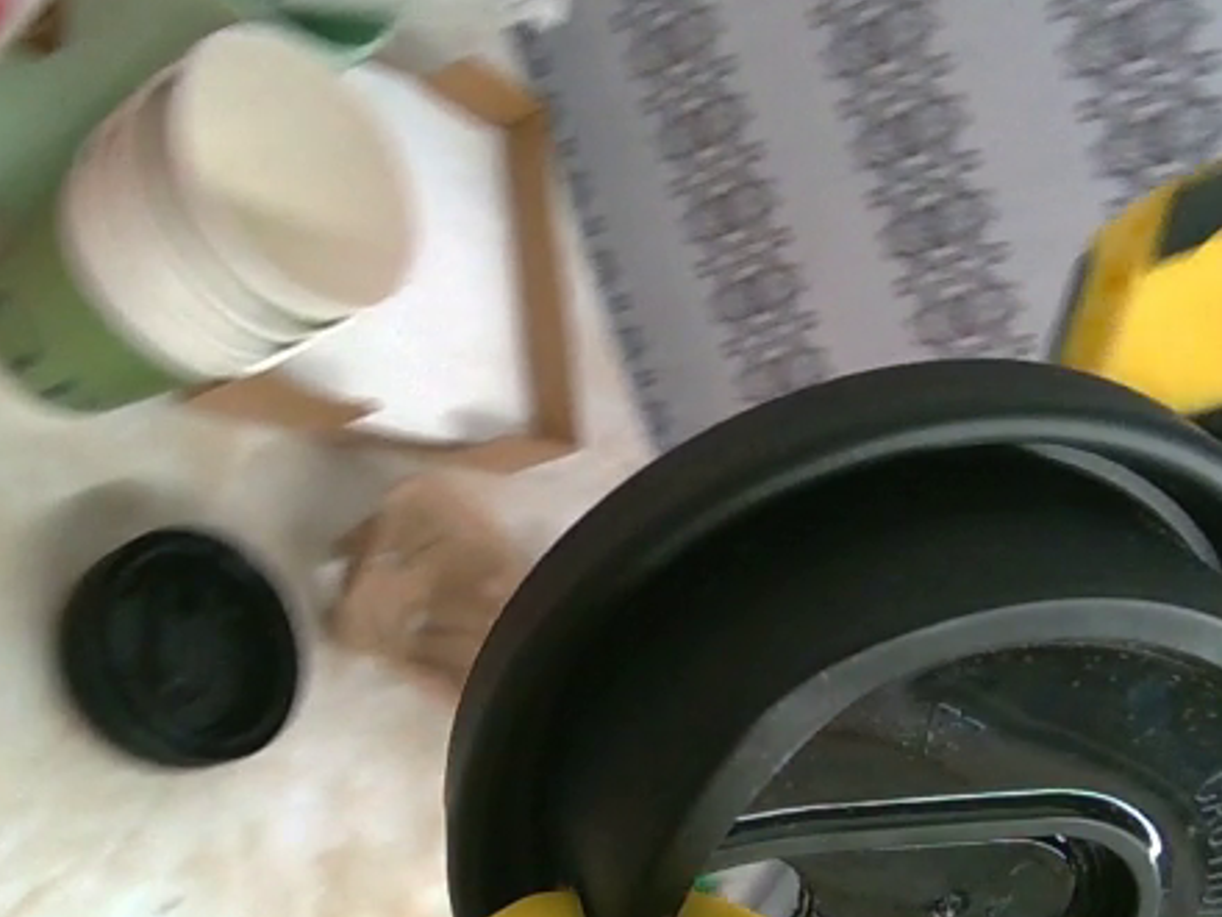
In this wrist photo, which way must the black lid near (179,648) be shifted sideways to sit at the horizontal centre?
right
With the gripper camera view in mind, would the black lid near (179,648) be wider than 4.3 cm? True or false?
true
